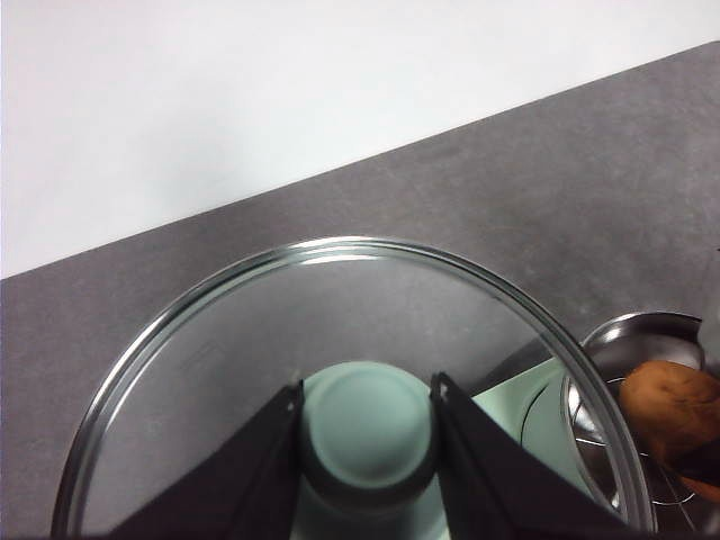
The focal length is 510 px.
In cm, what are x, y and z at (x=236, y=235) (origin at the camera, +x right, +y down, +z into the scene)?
(-13.8, -3.7, 53.6)

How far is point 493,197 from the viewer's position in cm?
58.1

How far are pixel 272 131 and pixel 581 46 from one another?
0.412m

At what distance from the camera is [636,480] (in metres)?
0.151

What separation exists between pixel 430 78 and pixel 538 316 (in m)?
0.455

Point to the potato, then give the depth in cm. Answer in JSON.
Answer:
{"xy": [668, 405], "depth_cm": 30.9}

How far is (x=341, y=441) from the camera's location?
0.099m

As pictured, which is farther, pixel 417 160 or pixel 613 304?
pixel 417 160

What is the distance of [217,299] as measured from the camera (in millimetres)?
181

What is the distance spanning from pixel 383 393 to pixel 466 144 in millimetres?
567

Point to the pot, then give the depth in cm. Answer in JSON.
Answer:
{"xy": [641, 336], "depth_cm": 34.0}

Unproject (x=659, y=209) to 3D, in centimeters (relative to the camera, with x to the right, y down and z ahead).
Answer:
(33.1, -6.9, 58.3)

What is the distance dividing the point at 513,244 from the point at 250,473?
1.637 ft

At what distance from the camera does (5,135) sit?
15.47 inches

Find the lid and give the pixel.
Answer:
(338,304)

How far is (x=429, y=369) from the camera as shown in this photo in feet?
1.219

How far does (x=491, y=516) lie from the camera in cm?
7.6

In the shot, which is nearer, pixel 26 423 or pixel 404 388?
pixel 404 388

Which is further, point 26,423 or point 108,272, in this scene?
point 108,272

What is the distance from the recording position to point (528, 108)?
672 millimetres
